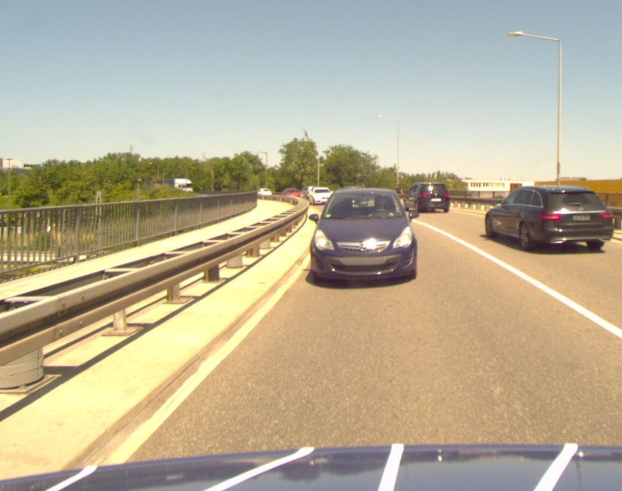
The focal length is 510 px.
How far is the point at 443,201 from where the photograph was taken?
82.1ft

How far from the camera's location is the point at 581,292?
6.93 metres

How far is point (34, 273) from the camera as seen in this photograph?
28.1 ft

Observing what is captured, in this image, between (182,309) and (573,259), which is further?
(573,259)

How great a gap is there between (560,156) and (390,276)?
63.9 feet

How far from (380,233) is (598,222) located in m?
4.49

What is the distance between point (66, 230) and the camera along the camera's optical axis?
9293 millimetres

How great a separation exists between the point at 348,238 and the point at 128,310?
3.67m

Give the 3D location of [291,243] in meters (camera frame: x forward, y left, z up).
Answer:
(13.91, 0.39, 0.06)

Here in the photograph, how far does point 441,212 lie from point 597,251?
16.1 m

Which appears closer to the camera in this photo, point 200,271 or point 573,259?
point 200,271

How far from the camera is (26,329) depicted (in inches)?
158

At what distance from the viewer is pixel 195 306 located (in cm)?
714

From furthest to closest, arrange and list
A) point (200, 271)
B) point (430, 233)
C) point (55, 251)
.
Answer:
1. point (430, 233)
2. point (55, 251)
3. point (200, 271)

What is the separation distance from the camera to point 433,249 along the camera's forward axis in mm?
12309

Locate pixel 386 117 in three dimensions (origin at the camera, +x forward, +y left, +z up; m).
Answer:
(51.92, -8.09, 13.29)

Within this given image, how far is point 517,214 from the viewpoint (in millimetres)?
11343

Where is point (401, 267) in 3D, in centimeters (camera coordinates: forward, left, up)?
(799, -147, -35)

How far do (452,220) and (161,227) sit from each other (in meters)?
12.2

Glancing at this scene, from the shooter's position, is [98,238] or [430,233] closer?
[98,238]

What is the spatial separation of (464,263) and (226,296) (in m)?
4.83

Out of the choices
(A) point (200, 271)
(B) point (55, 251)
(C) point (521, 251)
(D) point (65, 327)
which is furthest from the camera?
(C) point (521, 251)

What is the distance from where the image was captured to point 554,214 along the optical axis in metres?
9.36
